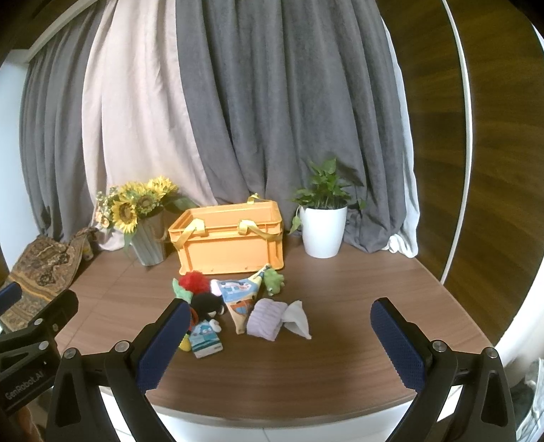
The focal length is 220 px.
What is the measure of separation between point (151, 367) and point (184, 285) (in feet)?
1.31

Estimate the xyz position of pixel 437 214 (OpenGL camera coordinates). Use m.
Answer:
(0.436, 0.026, -0.459)

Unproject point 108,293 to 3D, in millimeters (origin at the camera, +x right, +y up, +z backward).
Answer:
(-474, -198, -474)

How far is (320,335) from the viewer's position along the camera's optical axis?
35.5 centimetres

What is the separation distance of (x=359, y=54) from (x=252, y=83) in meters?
0.34

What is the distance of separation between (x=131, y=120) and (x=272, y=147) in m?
0.50

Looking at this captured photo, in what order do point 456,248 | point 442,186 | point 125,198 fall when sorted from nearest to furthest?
point 456,248 → point 442,186 → point 125,198

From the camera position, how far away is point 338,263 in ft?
1.91

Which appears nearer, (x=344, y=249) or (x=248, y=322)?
(x=248, y=322)

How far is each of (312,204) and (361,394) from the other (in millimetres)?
456

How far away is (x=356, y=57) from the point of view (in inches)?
17.33

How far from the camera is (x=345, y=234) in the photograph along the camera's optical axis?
0.70m

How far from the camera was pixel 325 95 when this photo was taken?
53.7 centimetres

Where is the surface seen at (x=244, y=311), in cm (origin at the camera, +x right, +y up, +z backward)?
(-5.3, -16.9, -38.5)

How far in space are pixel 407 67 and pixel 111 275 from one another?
3.731ft

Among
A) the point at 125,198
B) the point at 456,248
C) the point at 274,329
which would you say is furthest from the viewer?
the point at 125,198

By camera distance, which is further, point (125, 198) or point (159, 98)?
point (159, 98)

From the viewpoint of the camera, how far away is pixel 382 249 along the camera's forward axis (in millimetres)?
629

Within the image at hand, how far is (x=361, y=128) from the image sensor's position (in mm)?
535

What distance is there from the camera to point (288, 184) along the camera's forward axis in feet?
2.21

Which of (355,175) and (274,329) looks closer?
(274,329)

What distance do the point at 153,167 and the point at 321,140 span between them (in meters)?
0.57

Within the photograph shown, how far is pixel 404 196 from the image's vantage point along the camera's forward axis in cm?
54.7
